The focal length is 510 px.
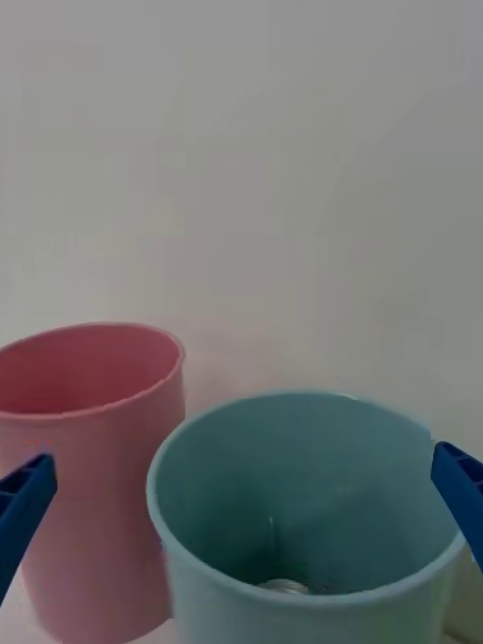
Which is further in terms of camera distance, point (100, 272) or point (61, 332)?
point (100, 272)

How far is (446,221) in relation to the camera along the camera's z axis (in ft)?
1.05

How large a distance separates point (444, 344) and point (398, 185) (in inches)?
4.43

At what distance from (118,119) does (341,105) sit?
245 mm

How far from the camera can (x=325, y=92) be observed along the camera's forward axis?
0.35 metres

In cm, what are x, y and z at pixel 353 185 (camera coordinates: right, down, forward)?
(7.9, -9.6, 35.6)

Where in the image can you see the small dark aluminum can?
(283, 587)

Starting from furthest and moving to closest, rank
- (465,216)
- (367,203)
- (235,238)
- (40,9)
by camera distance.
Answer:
1. (40,9)
2. (235,238)
3. (367,203)
4. (465,216)

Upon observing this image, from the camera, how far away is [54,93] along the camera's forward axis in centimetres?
54.4

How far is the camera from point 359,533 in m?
0.35

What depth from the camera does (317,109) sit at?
35.5cm

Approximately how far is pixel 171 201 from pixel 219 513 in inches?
11.17

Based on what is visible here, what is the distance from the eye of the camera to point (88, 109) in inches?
20.25

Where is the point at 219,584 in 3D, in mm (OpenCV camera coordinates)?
(-9, 106, 201)

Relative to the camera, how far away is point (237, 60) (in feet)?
1.26

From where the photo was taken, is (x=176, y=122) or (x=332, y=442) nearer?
(x=332, y=442)

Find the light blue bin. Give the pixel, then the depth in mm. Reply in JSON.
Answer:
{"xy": [304, 547], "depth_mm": 378}

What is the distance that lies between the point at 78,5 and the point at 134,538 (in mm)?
486

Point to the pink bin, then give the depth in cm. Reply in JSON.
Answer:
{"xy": [78, 477], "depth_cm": 34.5}

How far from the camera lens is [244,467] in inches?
13.57
